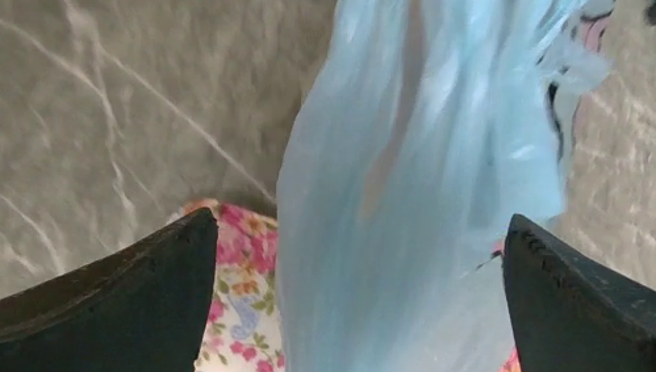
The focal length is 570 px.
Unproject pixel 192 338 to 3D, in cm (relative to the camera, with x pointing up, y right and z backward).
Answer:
(-3.4, -3.0, -13.2)

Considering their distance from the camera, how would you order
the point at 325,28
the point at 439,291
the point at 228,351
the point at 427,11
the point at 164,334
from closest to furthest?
1. the point at 164,334
2. the point at 427,11
3. the point at 439,291
4. the point at 228,351
5. the point at 325,28

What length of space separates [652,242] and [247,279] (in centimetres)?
27.7

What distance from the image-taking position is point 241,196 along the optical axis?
13.50 inches

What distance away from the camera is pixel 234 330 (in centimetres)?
32.4

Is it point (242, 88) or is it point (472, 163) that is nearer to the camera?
point (472, 163)

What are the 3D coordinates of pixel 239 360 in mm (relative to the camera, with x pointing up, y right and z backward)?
(-95, -47, -322)

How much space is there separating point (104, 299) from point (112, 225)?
0.826 ft

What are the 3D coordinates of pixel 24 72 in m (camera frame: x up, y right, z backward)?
(0.065, -0.172, -0.338)

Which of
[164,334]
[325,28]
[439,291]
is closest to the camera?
[164,334]

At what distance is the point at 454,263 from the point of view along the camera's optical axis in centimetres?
18.0

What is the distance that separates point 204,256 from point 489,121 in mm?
87

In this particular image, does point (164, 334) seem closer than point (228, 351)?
Yes

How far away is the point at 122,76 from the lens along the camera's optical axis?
0.35 m

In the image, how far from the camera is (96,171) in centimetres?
33.3

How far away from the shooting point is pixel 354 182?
0.17 meters

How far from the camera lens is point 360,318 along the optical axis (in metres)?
0.18

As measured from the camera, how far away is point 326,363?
188mm

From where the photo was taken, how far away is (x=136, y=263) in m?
0.11

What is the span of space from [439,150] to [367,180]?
0.075ft

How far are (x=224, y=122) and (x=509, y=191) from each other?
219mm

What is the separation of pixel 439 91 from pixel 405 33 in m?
0.02
